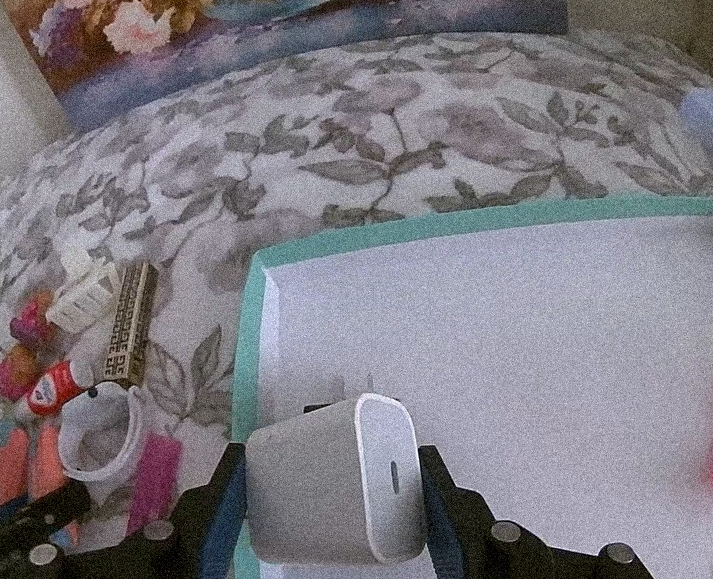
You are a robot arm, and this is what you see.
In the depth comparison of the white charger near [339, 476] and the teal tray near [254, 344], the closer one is the white charger.
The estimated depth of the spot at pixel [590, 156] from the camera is 22.9 centimeters.
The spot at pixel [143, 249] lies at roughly 25.6 centimeters from the camera.
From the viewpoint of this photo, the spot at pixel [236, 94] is 34.7 centimeters away.
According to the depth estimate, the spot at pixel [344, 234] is 18.9 centimeters from the camera.
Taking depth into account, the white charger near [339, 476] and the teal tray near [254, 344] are 10.1 centimeters apart.
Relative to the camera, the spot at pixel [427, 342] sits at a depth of 18.2 centimeters.
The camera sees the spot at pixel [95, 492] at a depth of 17.1 centimeters.
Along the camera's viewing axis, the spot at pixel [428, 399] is 16.8 centimeters out.
